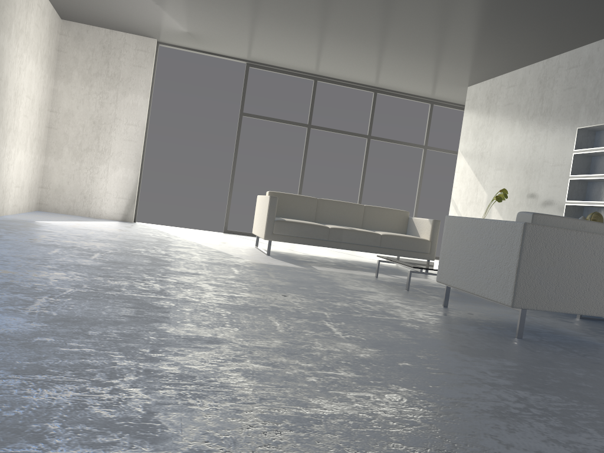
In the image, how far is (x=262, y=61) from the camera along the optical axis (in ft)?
24.4

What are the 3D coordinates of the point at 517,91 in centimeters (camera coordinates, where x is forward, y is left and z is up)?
(615, -253, 159)

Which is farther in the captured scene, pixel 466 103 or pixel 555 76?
pixel 466 103

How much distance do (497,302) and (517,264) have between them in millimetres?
323

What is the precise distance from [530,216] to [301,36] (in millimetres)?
4187

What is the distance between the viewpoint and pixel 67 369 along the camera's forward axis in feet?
4.50

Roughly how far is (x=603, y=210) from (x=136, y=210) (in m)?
5.64

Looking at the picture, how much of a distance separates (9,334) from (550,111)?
5.53m

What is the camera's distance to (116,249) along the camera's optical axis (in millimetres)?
4017

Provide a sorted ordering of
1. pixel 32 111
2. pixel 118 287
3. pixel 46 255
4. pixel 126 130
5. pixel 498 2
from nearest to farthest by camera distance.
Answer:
pixel 118 287
pixel 46 255
pixel 498 2
pixel 32 111
pixel 126 130

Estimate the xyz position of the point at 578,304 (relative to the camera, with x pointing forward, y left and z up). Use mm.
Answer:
(2736, -1449, -409)

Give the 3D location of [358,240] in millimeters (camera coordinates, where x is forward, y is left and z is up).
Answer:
(5384, -586, -149)

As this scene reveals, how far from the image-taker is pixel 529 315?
358 cm

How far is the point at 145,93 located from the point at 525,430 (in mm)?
6700

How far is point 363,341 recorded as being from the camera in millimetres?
2139

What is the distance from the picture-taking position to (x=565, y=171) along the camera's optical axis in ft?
17.1

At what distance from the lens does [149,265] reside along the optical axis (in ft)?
11.3

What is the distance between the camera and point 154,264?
3488 millimetres

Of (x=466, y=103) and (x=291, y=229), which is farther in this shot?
(x=466, y=103)

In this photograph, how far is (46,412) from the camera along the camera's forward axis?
3.63 ft

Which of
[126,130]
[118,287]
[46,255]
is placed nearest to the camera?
[118,287]

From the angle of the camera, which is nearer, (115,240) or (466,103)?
(115,240)

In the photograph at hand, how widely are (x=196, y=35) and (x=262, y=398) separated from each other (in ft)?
20.1
